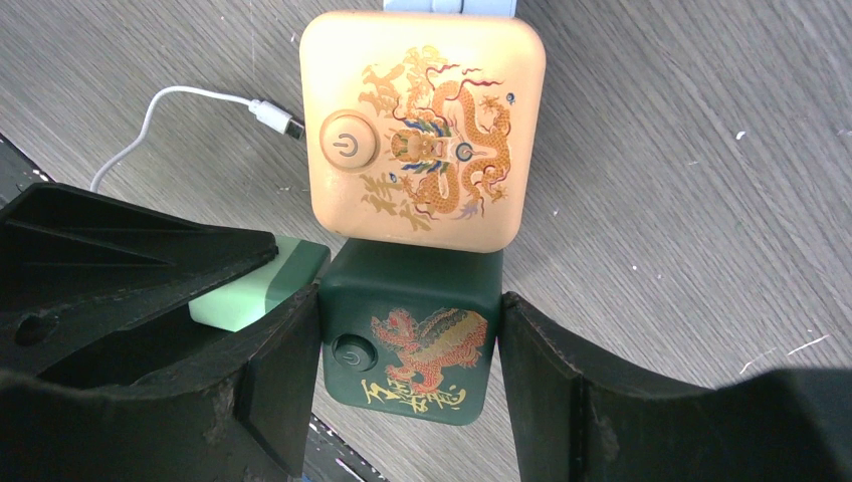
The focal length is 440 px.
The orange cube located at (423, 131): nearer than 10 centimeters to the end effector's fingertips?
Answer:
Yes.
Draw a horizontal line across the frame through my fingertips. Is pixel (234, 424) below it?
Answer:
Yes.
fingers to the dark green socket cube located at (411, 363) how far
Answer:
About 2 centimeters straight-line.
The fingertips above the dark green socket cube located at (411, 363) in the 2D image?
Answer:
Yes.
